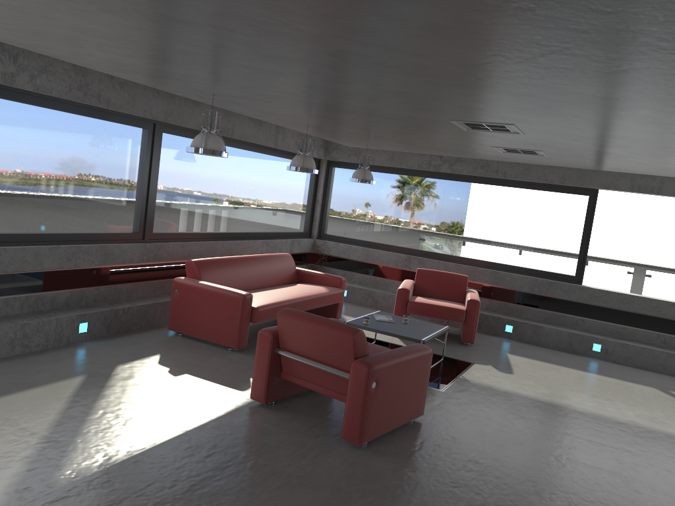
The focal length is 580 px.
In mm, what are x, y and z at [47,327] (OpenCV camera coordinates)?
(-2837, 725, 5711)

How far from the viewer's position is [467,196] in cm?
987

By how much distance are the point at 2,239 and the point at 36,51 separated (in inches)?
81.8

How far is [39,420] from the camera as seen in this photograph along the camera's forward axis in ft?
13.8

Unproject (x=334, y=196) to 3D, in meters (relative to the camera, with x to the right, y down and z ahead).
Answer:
(-0.06, -1.06, 10.98)

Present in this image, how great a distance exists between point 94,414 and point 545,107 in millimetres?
3942

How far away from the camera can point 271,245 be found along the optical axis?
9679 millimetres

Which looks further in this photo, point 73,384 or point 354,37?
point 73,384

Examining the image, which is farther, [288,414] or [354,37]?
[288,414]

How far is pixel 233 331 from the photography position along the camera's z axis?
642 centimetres

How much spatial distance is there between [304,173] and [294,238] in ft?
3.91

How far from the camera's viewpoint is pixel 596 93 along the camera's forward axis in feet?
10.9

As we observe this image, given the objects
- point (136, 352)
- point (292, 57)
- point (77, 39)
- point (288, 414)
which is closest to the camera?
point (292, 57)

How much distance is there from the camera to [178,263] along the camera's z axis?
774 cm

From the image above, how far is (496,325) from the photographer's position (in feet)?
30.0

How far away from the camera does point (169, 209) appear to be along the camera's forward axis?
7619 millimetres

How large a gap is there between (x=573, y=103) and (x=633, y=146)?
6.24 ft

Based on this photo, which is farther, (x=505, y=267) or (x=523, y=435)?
(x=505, y=267)

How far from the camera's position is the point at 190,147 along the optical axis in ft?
17.6

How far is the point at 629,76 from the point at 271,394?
3582 millimetres

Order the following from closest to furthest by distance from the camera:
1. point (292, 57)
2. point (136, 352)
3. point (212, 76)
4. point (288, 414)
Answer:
point (292, 57), point (212, 76), point (288, 414), point (136, 352)

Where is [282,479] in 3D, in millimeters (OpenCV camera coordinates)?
(-359, 1476, 3810)

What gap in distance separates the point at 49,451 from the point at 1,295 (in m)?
2.42
